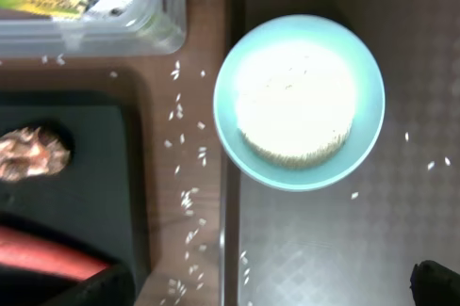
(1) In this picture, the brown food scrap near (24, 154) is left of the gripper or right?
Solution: Hmm, left.
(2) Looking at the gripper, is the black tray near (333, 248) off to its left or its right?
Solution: My answer: right.
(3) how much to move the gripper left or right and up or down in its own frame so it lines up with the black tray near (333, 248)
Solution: Aligning the claw with the black tray near (333, 248) in the end effector's frame takes 5.4 centimetres right and 11.3 centimetres down.
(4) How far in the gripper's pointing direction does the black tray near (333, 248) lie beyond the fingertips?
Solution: Still 14.7 centimetres.
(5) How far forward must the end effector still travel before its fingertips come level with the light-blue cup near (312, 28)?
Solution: It's 16.2 centimetres.
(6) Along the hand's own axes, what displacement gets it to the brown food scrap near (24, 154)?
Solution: The gripper should go 20.6 centimetres left, 2.7 centimetres down and 15.9 centimetres forward.
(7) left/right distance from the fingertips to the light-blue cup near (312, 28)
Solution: 2.7 centimetres right or so.
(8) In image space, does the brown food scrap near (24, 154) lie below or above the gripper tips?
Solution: In the frame, the brown food scrap near (24, 154) is above the gripper tips.
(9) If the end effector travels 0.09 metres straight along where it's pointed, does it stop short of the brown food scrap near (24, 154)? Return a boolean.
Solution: True
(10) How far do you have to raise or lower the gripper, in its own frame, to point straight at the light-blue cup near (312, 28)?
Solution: The gripper's vertical error to the light-blue cup near (312, 28), expressed in its own frame, is 6.7 centimetres up.
